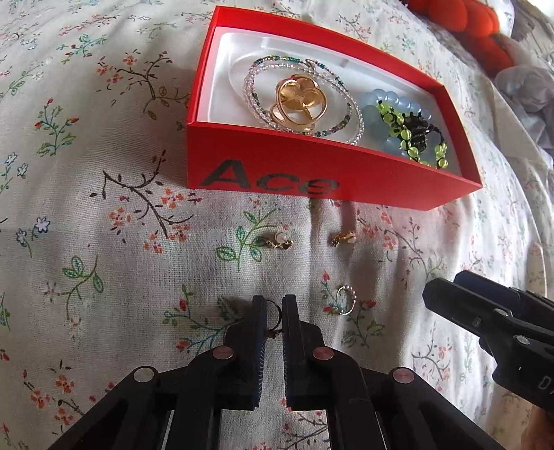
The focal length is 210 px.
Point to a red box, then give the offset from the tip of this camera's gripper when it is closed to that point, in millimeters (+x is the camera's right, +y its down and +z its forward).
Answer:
(311,172), offset (16, -63, -14)

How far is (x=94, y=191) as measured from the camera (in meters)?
0.101

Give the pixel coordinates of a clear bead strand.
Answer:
[262, 76]

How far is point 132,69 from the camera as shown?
0.408ft

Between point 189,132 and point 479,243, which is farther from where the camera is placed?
point 479,243

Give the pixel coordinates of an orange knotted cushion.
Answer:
(460, 24)

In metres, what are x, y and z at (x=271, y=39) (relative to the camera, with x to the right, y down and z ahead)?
(-0.004, -0.114, 0.118)

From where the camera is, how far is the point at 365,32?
264 mm

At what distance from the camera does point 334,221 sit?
0.501ft

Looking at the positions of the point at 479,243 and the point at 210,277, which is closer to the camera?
the point at 210,277

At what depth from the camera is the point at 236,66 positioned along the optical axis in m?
0.114

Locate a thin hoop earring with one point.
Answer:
(273, 307)

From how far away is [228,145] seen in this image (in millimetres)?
91

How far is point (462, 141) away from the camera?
14.0cm

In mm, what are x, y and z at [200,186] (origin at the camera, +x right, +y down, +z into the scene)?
(-40, -24, 127)

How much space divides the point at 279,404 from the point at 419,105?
0.682ft

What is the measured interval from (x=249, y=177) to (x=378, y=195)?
0.081 meters

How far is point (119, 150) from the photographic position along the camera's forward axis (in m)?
0.111

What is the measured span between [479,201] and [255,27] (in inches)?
11.22

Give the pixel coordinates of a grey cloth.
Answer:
(526, 86)

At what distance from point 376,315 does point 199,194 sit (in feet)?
0.405

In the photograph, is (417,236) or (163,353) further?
(417,236)

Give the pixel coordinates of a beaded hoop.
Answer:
(346, 299)
